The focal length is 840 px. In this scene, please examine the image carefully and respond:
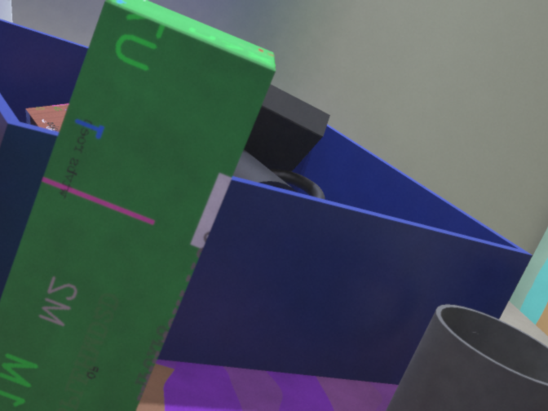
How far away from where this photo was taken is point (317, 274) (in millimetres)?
538

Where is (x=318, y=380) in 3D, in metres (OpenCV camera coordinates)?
(0.030, 0.118, 0.571)

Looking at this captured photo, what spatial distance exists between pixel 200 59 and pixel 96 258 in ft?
0.285

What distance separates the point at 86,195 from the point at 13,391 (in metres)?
0.089

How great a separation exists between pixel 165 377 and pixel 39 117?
257mm

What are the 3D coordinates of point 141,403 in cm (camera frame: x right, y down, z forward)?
(-7.1, 10.6, 45.2)

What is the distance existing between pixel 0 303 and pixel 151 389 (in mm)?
159

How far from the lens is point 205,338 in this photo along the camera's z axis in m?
0.516

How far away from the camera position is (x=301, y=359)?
1.846ft

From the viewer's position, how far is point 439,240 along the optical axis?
0.578 meters

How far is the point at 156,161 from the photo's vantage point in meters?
0.315

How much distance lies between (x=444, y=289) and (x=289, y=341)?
125 mm

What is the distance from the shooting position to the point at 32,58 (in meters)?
0.690

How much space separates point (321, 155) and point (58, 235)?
545 millimetres

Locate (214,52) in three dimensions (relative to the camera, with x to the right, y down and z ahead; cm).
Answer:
(-2.1, -5.5, 30.4)

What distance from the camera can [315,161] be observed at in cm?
85.4

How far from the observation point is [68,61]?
70.6 cm

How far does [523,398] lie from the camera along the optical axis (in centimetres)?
46.2
